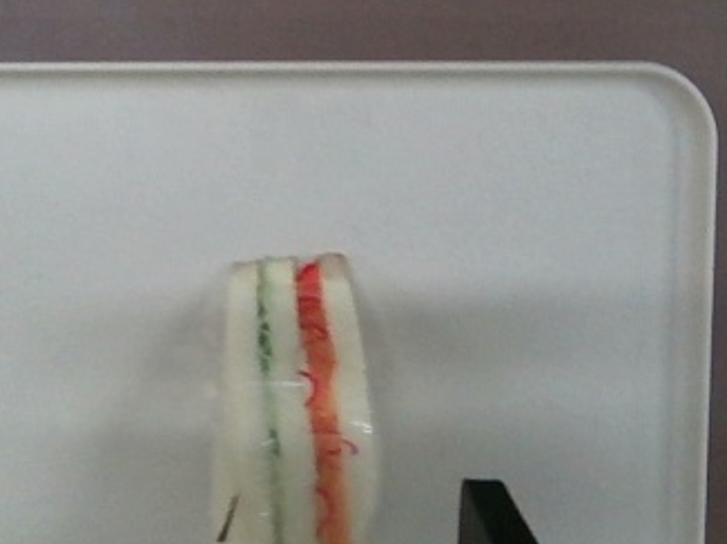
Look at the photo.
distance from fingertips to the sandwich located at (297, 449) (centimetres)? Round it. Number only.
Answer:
15
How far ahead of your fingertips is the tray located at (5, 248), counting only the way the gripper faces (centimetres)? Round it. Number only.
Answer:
19
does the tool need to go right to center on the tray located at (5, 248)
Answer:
No.
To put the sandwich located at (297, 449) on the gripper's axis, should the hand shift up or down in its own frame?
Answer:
down
